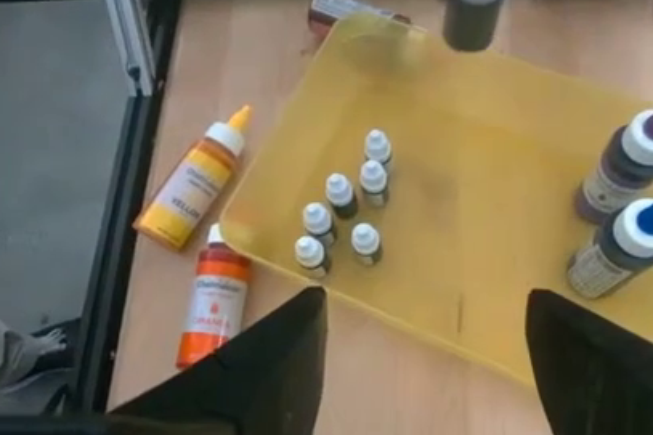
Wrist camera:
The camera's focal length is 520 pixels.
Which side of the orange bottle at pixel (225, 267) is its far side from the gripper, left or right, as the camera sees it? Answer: left
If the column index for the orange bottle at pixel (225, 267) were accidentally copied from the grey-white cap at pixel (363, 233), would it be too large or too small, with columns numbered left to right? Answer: too large
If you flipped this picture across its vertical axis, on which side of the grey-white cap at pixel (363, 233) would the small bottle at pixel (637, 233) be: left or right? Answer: left
